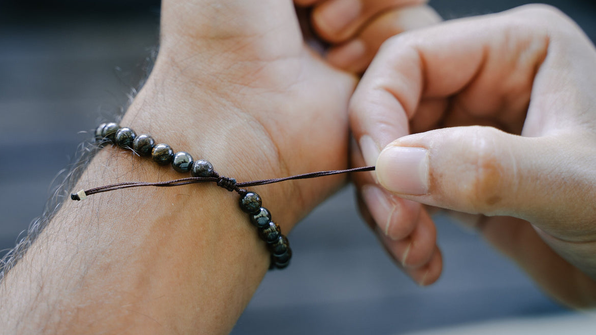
<question>How long do you think the brown cord @ <219, 181> is? Roughly is fine. Reply in plain English.</question>
<answer>I'd guess 0.10 m.</answer>
<question>Estimate how far from the lens the brown cord @ <219, 181> is. Roughly is fine. Reply in plain English.</question>
<answer>0.21 m from the camera.</answer>
